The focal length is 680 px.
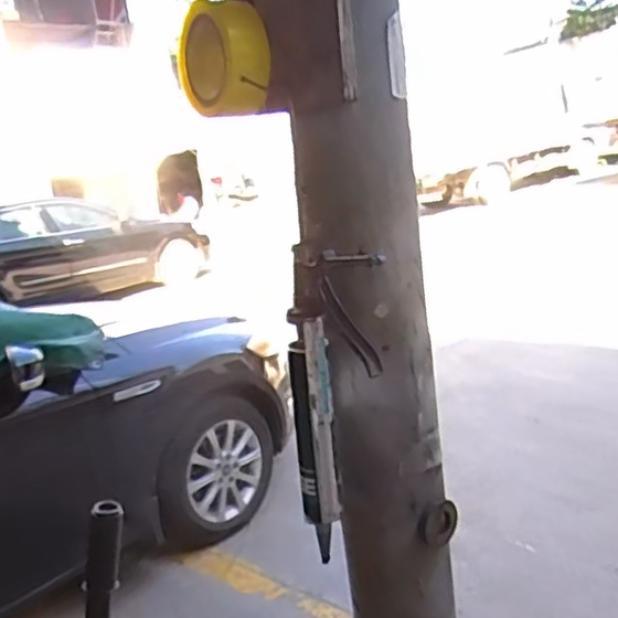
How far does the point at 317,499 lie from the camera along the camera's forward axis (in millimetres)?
789

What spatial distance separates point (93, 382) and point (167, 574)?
2.541ft

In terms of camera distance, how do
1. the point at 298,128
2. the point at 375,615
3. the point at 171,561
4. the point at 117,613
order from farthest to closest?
the point at 171,561
the point at 117,613
the point at 375,615
the point at 298,128

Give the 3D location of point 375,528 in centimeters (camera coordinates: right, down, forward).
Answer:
(8.3, 27.3, 83.5)

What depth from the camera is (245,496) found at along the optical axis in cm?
286.8

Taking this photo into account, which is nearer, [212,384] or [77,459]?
[77,459]

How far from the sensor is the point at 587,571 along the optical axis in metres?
2.281

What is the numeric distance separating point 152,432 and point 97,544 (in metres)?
1.768

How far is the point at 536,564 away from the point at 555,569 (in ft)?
0.221

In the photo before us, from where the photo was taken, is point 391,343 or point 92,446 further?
point 92,446

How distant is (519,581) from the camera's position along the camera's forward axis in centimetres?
228.4

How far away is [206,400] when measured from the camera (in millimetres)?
2743

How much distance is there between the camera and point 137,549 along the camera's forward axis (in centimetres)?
259.8

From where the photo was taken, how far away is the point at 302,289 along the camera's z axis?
745 mm

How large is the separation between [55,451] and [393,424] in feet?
6.196

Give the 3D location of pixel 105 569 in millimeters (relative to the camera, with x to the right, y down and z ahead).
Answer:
(-263, 338, 884)

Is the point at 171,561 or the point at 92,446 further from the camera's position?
the point at 171,561

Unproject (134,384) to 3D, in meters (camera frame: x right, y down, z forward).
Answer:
(-0.641, 0.279, 2.525)

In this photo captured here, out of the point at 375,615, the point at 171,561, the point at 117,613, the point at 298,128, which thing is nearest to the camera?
the point at 298,128

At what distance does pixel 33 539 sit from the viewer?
2.332 meters

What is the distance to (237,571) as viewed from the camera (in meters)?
2.644

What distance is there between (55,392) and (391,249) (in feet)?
6.094

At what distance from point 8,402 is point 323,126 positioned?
1.850 m
